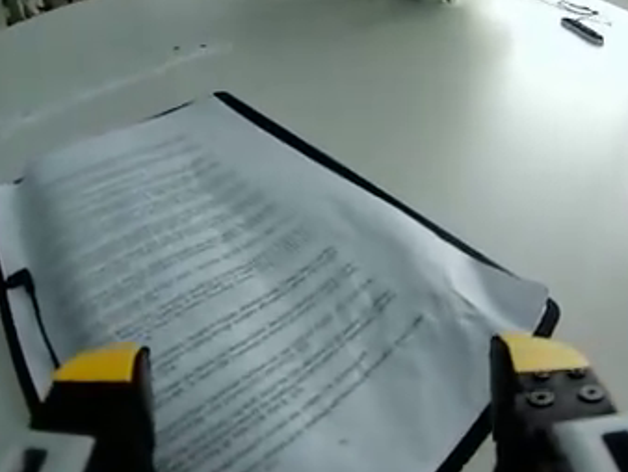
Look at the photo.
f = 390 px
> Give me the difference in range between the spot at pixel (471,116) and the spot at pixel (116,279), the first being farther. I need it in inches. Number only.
5.3
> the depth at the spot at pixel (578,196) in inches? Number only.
9.6
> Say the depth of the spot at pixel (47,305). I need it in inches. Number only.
6.5
